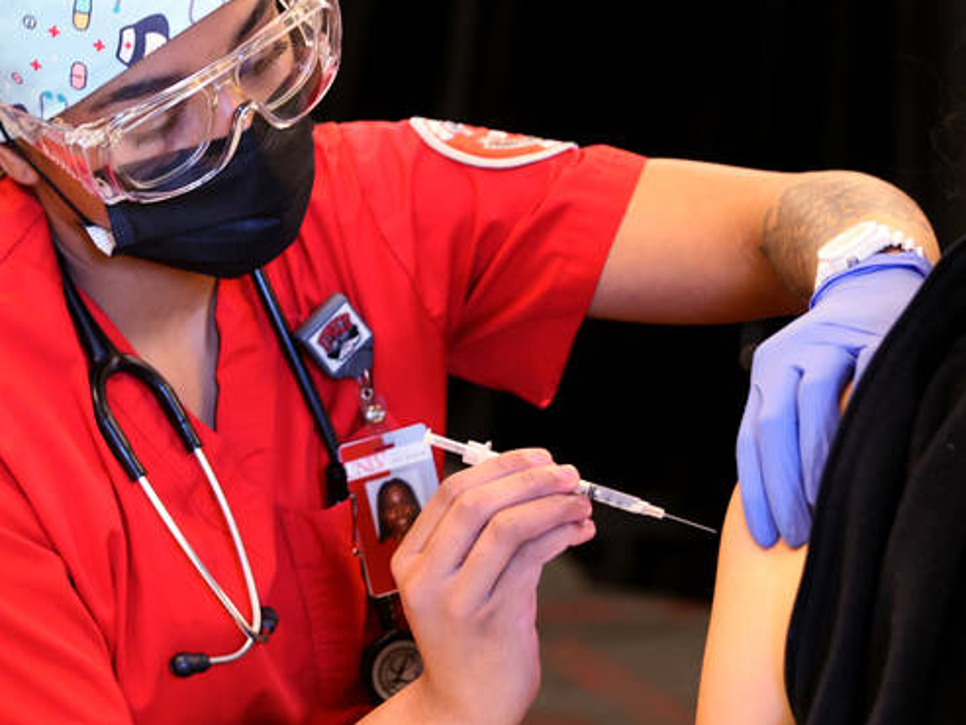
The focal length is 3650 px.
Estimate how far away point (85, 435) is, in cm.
189.0
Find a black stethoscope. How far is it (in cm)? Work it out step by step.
Position in the image: (189, 437)
Opposite edges: (57, 259), (263, 639)
Apparent size = sqrt((263 - 57)^2 + (639 - 259)^2) = 432 px
Actual size: about 22.7 cm
Depth = focal length * actual size / apparent size = 3650 * 22.7 / 432 = 191.8 cm
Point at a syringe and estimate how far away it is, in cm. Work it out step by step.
Position in the image: (582, 486)
Opposite edges: (430, 437), (716, 531)
Apparent size = sqrt((716 - 430)^2 + (531 - 437)^2) = 301 px
Actual size: about 14.9 cm
Depth = focal length * actual size / apparent size = 3650 * 14.9 / 301 = 180.7 cm
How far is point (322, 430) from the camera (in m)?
2.001
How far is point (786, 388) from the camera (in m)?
1.791
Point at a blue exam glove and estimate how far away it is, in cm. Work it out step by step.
Position in the image: (812, 390)
Opposite edges: (751, 535), (882, 253)
Apparent size = sqrt((882 - 751)^2 + (535 - 253)^2) = 311 px
Actual size: about 15.3 cm
Depth = focal length * actual size / apparent size = 3650 * 15.3 / 311 = 179.6 cm
